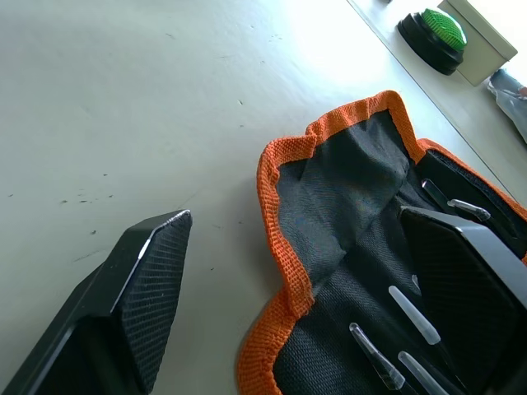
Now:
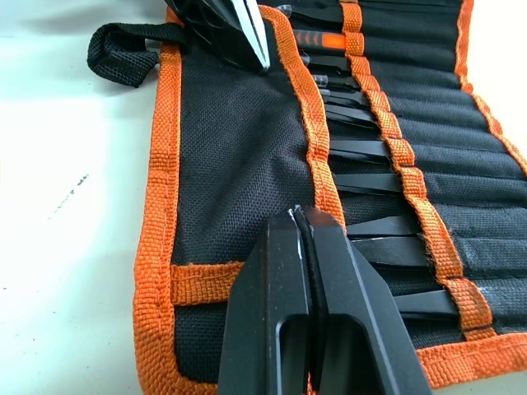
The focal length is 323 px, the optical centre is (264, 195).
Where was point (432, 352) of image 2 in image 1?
out of view
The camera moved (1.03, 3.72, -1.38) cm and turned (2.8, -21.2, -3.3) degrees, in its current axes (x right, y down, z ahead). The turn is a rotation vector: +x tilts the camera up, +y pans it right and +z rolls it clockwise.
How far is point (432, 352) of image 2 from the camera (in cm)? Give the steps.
In image 1: out of view, so can't triangulate
Depth by eye ≈ 8.8 cm
